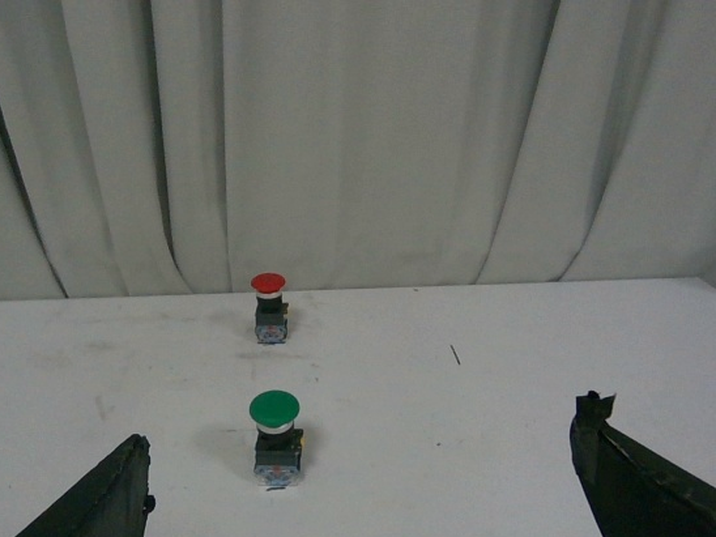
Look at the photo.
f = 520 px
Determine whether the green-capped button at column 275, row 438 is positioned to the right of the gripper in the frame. no
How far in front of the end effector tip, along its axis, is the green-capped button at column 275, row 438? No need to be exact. 22 cm
